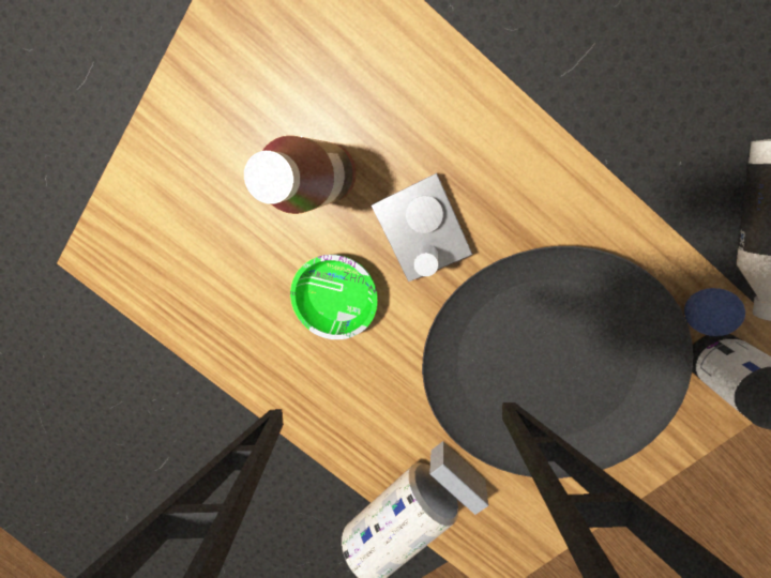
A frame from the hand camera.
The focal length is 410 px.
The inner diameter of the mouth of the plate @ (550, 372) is 23.1 cm.
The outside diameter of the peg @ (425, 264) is 1.9 cm.
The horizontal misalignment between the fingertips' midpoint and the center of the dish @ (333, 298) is 9.7 cm.
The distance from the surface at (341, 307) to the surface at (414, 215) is 11.9 cm.
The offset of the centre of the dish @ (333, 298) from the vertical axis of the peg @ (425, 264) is 9.5 cm.
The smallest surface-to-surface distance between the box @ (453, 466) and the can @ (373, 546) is 0.8 cm.
